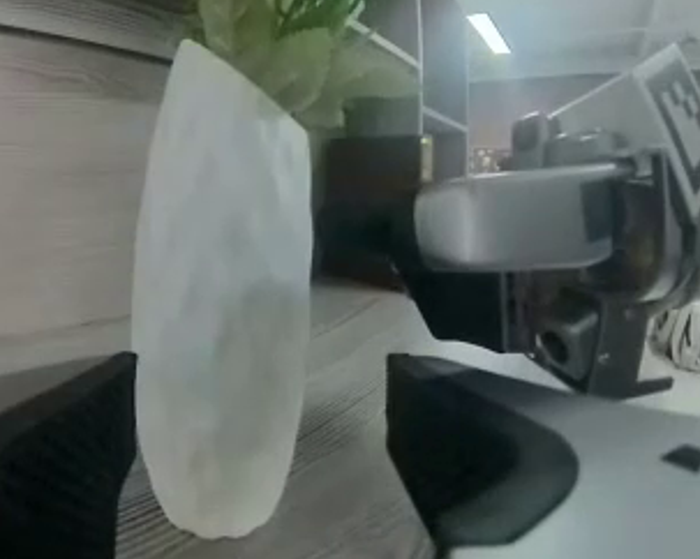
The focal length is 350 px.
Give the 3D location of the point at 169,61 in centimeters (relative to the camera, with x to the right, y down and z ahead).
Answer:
(-18.4, -22.8, 28.4)

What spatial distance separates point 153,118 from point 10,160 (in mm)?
150

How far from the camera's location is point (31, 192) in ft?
0.701

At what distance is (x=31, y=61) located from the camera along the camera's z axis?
6.89 inches

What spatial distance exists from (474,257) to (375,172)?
41.6 cm

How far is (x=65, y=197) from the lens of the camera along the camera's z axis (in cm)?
24.1

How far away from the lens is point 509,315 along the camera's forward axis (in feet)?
0.620

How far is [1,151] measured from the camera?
0.181 m

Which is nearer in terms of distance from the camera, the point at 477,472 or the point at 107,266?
the point at 477,472

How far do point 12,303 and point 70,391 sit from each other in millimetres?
288

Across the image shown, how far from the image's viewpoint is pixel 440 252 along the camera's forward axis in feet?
0.367

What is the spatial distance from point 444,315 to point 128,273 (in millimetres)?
301

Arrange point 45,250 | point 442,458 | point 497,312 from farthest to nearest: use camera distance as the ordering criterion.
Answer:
point 45,250 → point 497,312 → point 442,458

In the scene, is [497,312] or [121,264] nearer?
[497,312]

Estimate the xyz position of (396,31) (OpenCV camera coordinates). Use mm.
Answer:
(93, -384, 473)

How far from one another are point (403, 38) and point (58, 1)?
1.569ft

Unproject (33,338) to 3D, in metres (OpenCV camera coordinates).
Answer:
(-0.279, 0.072, 0.242)

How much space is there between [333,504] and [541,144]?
218 mm

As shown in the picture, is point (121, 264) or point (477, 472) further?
point (121, 264)

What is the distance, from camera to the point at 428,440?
82mm

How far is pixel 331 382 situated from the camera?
310 millimetres

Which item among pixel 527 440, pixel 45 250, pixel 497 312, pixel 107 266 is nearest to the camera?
pixel 527 440

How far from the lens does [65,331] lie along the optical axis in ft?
0.889
